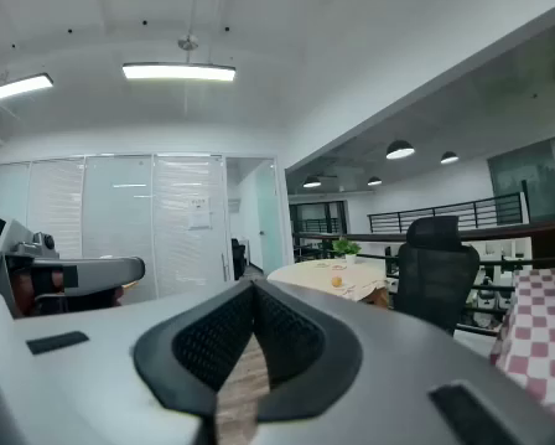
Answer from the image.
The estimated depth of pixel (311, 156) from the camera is 8.9 feet.
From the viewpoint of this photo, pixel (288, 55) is 7.0 feet away.
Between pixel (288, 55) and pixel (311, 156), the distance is 5.4 feet.
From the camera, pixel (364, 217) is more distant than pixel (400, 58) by 25.9 feet.
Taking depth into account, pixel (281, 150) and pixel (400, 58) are 7.8 feet apart.
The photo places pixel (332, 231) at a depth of 27.8 feet.
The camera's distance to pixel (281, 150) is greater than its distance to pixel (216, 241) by 1.7 feet.
